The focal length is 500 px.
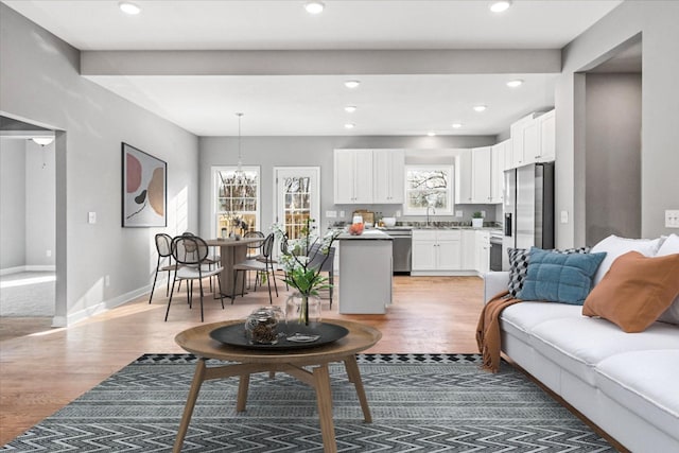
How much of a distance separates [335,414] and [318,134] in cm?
710

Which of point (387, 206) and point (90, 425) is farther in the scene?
point (387, 206)

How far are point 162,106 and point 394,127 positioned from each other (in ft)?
12.2

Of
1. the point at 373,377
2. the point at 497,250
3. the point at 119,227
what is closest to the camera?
the point at 373,377

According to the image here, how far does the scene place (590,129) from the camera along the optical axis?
4.74 m

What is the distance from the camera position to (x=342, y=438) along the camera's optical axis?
235 centimetres

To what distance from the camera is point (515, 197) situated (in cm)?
586

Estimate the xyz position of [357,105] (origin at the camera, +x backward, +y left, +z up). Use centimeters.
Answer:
(-668, -23, 160)

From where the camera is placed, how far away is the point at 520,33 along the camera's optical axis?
15.0 feet

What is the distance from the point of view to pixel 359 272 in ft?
17.6

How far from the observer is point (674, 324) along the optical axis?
260 cm

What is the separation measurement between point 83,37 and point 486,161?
645 cm

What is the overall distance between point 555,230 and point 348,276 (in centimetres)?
215

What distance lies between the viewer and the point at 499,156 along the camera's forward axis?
823 centimetres

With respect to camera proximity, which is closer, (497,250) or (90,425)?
(90,425)

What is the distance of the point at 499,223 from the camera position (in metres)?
9.03

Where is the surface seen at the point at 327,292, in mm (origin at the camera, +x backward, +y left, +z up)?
(-6906, 167, -901)

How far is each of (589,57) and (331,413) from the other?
3926 mm

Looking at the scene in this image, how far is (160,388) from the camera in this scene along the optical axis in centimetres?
303

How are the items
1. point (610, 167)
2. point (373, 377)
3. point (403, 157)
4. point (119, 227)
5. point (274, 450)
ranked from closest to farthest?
1. point (274, 450)
2. point (373, 377)
3. point (610, 167)
4. point (119, 227)
5. point (403, 157)

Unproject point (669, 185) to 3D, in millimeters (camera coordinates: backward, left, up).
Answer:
(-3342, -2190, 274)

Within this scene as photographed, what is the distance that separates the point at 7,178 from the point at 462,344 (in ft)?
29.1

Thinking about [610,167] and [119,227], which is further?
[119,227]
